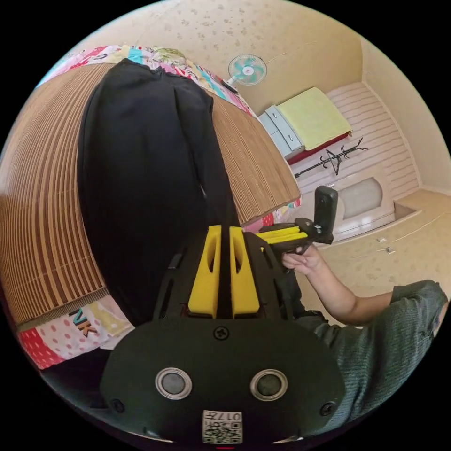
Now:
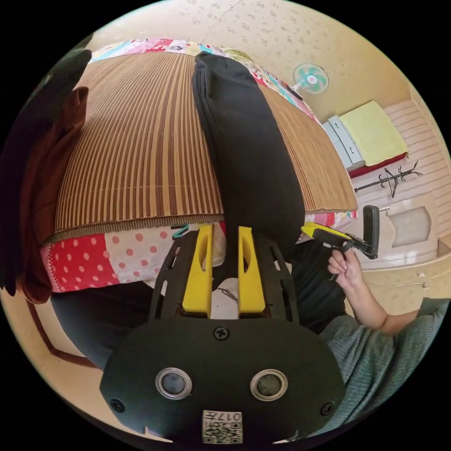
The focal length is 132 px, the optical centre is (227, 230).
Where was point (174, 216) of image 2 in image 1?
[64, 300]
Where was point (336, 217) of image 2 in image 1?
[275, 215]
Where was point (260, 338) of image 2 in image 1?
on the gripper
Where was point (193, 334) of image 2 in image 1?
on the gripper
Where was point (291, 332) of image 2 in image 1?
on the gripper
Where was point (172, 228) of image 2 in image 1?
[68, 311]
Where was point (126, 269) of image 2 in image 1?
moved
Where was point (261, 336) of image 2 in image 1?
on the gripper
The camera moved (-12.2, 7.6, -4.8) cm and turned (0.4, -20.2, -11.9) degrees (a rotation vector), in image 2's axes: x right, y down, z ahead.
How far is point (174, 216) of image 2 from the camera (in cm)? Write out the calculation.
In image 1: (64, 300)
Lens distortion: too large to triangulate
Depth by eye ≈ 19.8 cm
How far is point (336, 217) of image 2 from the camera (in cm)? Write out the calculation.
In image 1: (275, 215)
Lens distortion: too large to triangulate
Depth by eye ≈ 60.0 cm
